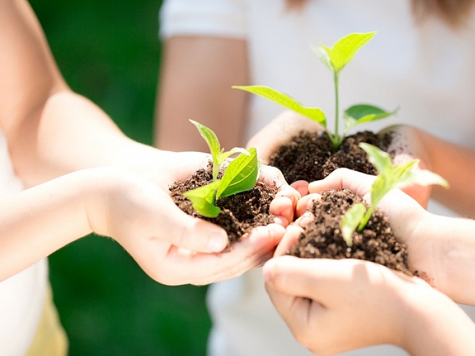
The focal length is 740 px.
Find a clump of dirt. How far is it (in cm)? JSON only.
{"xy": [323, 155], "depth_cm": 62.9}
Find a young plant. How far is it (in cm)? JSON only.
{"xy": [335, 67], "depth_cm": 61.0}
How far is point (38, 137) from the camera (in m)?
0.66
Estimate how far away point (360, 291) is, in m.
0.49
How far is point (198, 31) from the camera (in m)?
0.78
